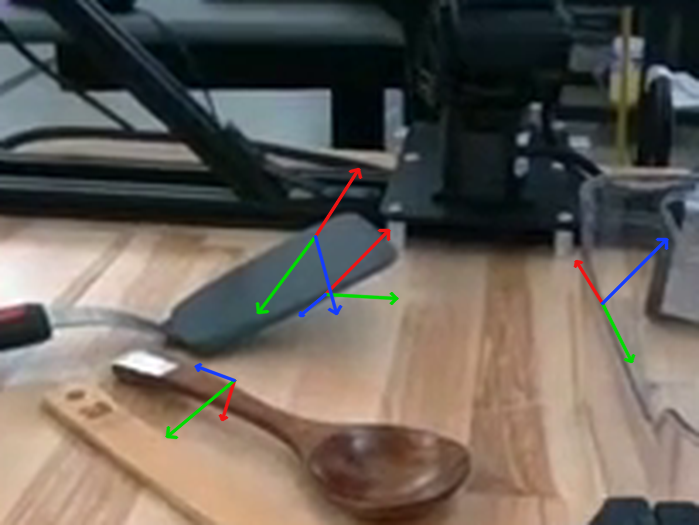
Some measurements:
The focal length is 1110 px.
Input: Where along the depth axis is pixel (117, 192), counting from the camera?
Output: 76.2 centimetres
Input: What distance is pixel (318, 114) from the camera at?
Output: 107.9 centimetres
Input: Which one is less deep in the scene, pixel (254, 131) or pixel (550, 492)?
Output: Pixel (550, 492)
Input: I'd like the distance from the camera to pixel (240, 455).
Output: 49.5 centimetres
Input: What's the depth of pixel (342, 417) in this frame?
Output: 52.2 centimetres
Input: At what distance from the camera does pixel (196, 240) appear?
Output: 73.3 centimetres
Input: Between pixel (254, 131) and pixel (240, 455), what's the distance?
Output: 56.8 centimetres
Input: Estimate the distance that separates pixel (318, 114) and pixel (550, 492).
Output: 67.1 centimetres
